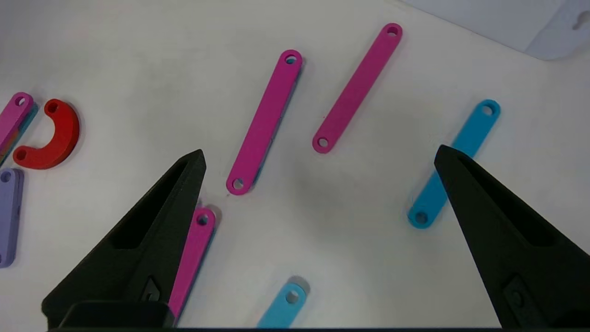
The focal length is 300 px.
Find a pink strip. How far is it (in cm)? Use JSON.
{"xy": [345, 107], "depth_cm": 24.6}
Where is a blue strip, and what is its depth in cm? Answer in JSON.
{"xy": [431, 201], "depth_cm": 22.5}
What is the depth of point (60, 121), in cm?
27.0
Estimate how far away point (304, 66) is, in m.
0.263
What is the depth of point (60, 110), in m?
0.271
